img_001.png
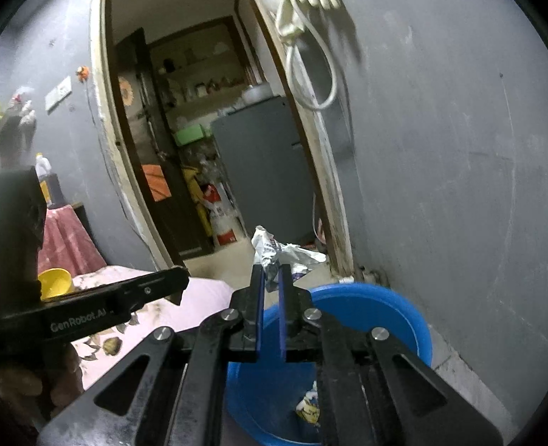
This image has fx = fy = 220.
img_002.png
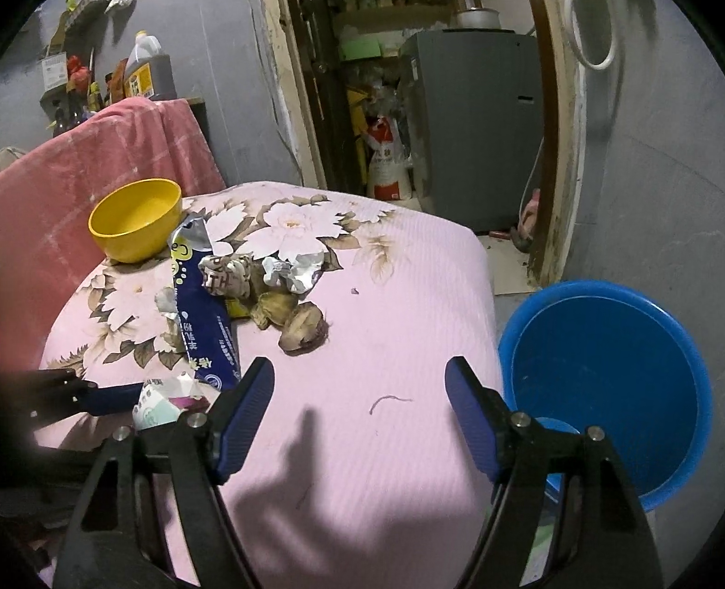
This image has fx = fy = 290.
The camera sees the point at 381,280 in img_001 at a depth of 79.0 cm.
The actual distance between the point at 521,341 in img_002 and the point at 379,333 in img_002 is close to 15.9 cm.
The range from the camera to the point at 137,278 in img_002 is 25.0 cm.
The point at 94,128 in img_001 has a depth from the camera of 53.8 cm.
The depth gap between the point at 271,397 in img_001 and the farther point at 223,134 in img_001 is 68.8 cm.
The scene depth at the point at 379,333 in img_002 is 18.8 cm.
